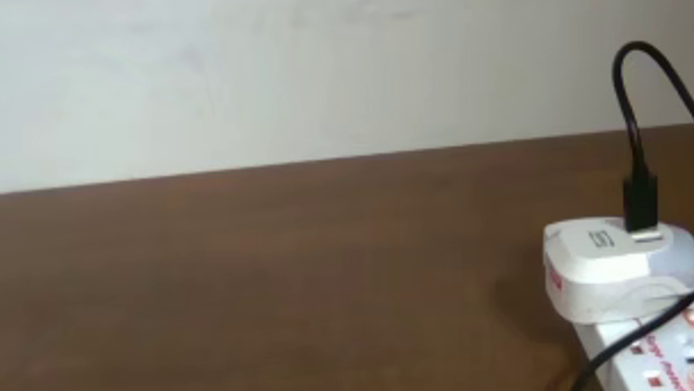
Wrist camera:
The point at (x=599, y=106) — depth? 61.7 cm.
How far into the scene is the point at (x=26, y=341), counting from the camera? 43.0 cm.
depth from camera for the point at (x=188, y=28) 57.9 cm.
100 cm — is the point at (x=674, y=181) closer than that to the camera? Yes.
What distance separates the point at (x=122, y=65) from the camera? 58.8 cm.
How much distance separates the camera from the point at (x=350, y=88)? 60.3 cm.
